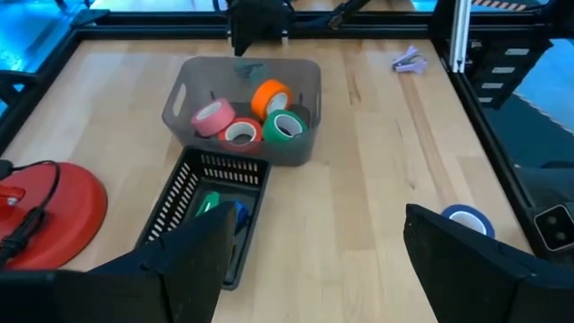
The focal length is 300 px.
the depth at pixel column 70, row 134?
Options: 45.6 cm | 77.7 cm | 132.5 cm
45.6 cm
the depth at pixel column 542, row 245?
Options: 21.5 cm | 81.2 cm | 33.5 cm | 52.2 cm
33.5 cm
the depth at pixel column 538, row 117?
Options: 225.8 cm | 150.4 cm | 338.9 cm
150.4 cm
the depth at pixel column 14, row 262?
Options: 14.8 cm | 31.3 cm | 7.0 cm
31.3 cm
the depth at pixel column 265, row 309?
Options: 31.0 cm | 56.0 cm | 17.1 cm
31.0 cm
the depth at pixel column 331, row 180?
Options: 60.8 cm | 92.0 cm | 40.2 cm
40.2 cm
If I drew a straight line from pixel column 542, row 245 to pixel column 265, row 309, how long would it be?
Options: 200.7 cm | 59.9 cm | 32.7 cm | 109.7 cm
32.7 cm
